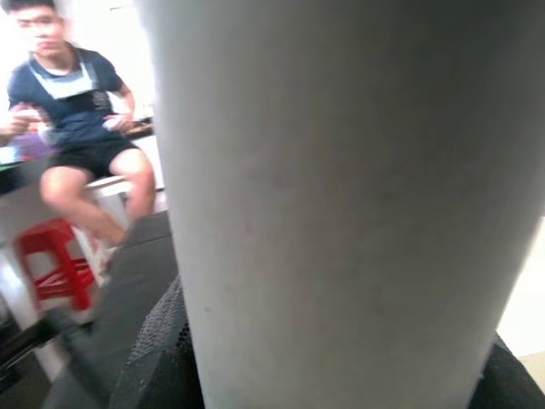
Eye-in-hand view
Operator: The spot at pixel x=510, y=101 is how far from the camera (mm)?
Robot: 39mm.
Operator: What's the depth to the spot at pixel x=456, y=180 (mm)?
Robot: 42mm.
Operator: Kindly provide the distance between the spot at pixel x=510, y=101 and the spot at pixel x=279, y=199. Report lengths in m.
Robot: 0.029m.
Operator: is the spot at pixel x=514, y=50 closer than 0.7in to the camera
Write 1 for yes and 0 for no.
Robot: 0
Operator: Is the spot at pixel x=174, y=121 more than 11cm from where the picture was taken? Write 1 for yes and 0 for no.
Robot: 0
